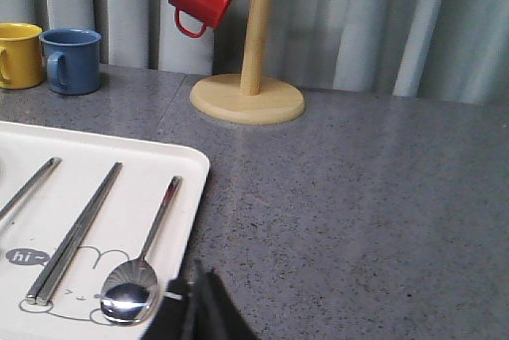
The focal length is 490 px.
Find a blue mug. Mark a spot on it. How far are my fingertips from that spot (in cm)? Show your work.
Where the fingertips would meet: at (199, 314), depth ≈ 11.7 cm
Blue mug: at (72, 49), depth ≈ 59.9 cm
Forward = object depth - fingertip depth = 59.9 - 11.7 = 48.2 cm
Right of the fingertips ≈ -14.3 cm
Down from the fingertips ≈ -19.1 cm
Total distance = √(forward² + right² + down²) = √(48.2² + (-14.3)² + (-19.1)²) = 53.8 cm
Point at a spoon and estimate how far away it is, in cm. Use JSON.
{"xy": [128, 290], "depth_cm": 32.7}
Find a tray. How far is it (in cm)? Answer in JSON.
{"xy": [69, 331], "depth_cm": 30.4}
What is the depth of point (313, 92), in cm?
68.6
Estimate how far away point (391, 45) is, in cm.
67.9
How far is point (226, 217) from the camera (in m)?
0.42
